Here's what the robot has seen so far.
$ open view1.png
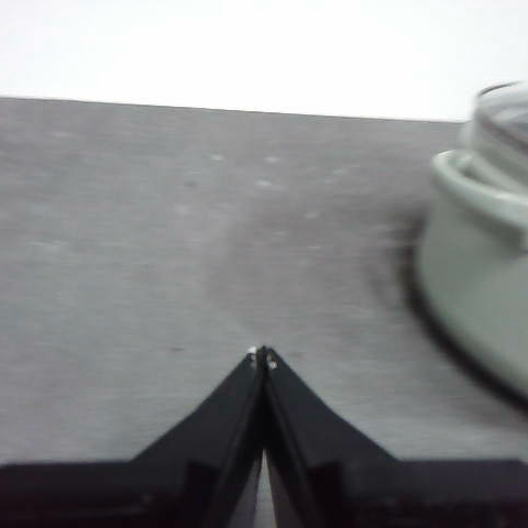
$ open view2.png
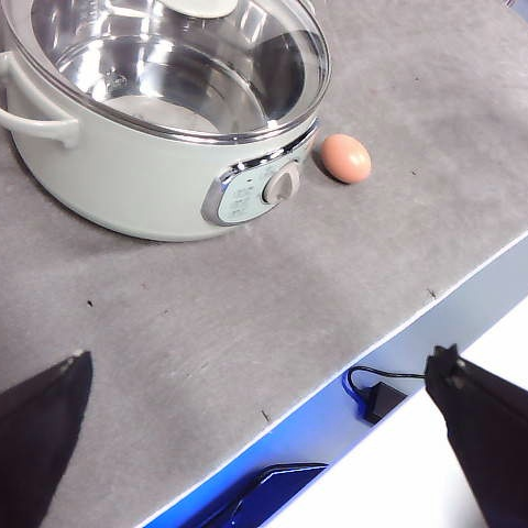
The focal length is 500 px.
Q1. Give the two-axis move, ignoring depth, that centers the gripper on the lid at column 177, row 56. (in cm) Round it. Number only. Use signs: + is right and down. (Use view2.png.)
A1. [-8, -9]

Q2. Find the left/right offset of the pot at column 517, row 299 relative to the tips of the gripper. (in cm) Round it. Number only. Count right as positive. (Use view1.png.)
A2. 13

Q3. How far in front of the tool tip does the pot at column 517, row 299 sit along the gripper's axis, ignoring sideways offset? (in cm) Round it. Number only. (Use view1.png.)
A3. 12

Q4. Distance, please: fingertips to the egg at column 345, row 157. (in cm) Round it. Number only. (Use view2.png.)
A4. 43

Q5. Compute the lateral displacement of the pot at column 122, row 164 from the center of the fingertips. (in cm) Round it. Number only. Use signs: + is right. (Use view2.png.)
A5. -9

